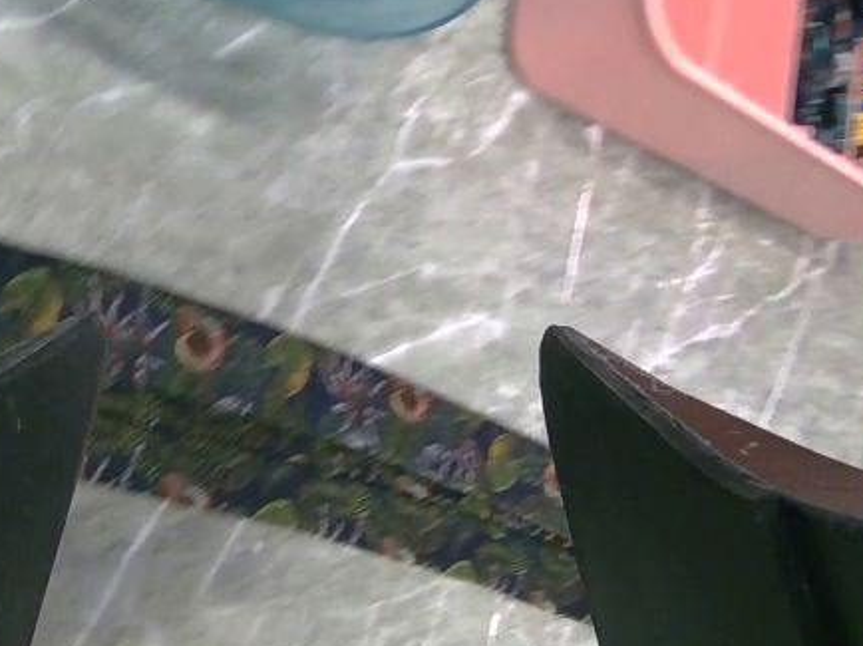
Question: Give the lateral move that would center the gripper on the pink tray at (659, 28). [centimetres] Answer in a sentence.
Answer: The sideways correction needed to align the end effector with the pink tray at (659, 28) is 11.3 cm to the right.

Question: i need the depth for the pink tray at (659, 28)
[centimetres] Answer in a sentence.
Answer: From where the picture was taken, the pink tray at (659, 28) is about 27.3 cm away.

